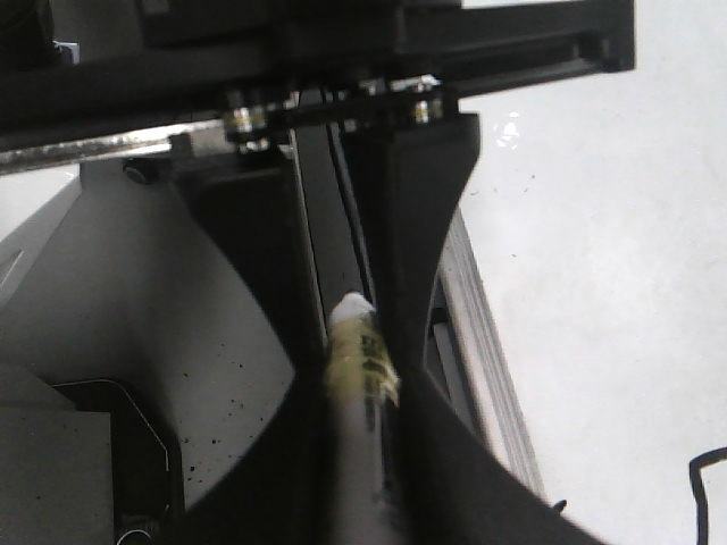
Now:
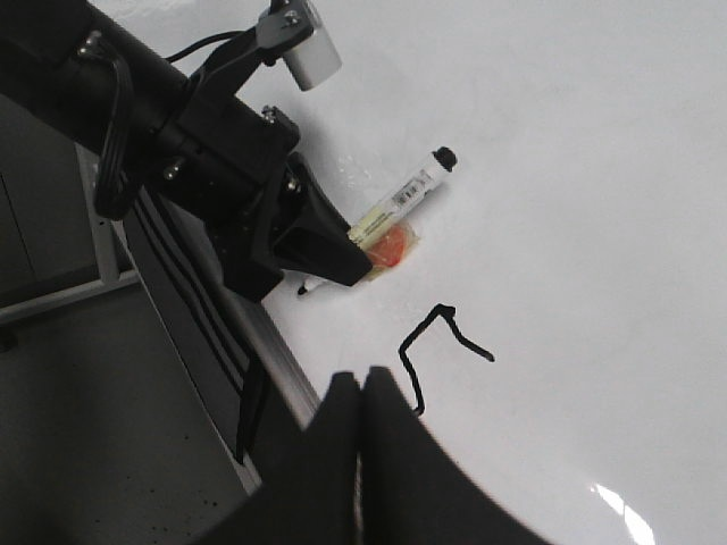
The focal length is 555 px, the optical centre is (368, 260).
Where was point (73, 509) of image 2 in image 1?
[166, 354]
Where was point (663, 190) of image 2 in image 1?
out of view
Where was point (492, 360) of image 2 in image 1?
out of view
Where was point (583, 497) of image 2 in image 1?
out of view
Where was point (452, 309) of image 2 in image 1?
out of view
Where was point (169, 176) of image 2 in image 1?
moved
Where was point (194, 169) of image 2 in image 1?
moved
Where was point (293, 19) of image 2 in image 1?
moved
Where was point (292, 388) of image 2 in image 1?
[507, 432]
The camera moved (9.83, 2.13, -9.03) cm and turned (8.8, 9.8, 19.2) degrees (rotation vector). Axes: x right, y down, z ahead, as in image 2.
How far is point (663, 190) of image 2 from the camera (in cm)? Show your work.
In image 1: out of view, so can't triangulate
Depth ~ 27.8 cm
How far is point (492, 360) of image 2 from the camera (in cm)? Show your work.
In image 1: out of view, so can't triangulate
Depth ~ 30.0 cm
